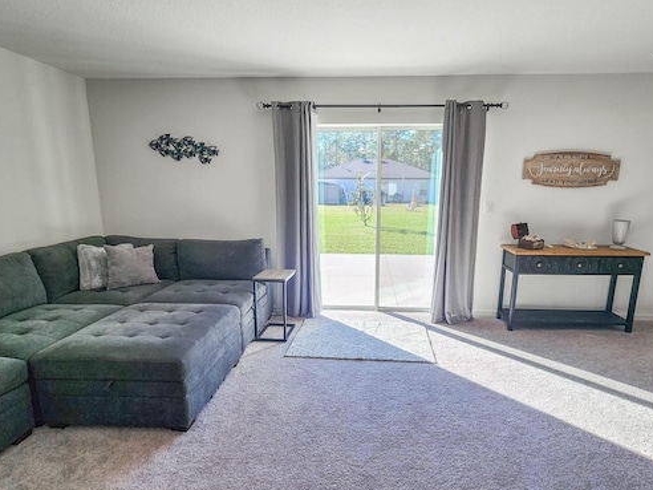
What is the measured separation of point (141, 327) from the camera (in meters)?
2.39

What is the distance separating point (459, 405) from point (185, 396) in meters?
1.69

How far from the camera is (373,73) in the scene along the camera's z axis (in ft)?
11.1

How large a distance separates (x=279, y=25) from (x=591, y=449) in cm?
318

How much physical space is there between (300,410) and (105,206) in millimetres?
3195

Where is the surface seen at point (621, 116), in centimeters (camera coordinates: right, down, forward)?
(286, -124, 320)

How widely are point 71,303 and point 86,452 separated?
1393mm

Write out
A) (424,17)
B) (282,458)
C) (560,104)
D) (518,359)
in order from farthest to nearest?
(560,104) > (518,359) > (424,17) > (282,458)

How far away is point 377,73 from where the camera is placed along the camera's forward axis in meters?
3.38

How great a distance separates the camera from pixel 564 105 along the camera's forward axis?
10.7 feet

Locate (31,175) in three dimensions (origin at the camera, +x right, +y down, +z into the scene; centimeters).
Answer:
(-250, -58, 322)

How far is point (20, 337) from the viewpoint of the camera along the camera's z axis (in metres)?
2.26

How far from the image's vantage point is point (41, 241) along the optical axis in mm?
3324

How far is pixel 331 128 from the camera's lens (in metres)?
3.70

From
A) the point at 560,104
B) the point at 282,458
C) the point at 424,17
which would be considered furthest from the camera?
the point at 560,104

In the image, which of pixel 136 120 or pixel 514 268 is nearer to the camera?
pixel 514 268

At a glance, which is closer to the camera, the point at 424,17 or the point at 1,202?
the point at 424,17

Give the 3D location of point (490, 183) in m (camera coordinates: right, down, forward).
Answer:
(1.69, -0.62, 3.46)

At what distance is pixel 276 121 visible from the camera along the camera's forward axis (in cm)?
350

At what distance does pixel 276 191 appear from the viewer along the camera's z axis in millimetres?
3619

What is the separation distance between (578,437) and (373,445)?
1.17 m

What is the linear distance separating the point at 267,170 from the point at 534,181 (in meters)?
2.74

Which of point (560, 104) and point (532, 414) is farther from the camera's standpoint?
point (560, 104)
